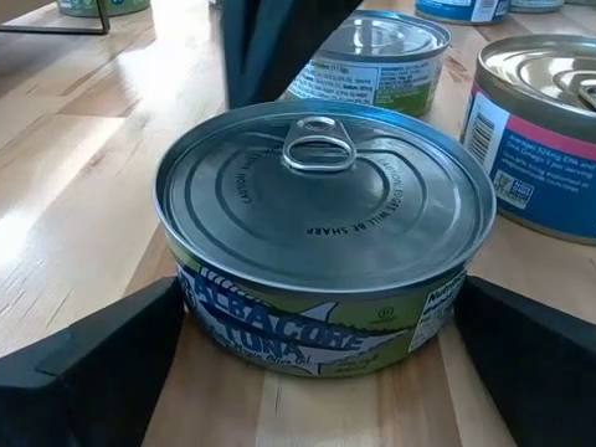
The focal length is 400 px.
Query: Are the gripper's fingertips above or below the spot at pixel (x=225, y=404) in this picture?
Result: above
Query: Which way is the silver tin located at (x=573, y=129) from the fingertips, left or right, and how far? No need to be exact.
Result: right: 3 inches
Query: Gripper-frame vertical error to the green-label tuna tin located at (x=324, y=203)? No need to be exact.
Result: up: 1 inch
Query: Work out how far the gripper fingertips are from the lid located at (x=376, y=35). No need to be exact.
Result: approx. 6 inches
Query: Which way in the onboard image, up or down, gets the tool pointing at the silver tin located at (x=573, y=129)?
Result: up
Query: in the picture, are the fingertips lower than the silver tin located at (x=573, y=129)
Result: yes
